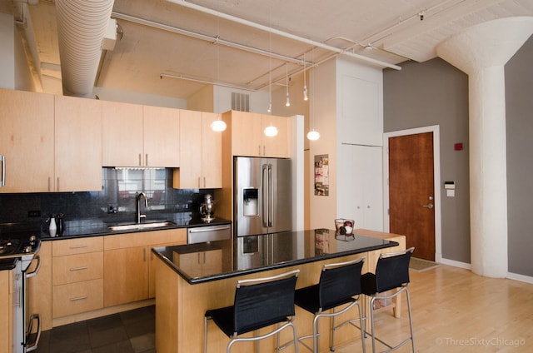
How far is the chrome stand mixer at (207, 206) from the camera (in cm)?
438.9
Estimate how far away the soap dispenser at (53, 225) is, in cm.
338.9
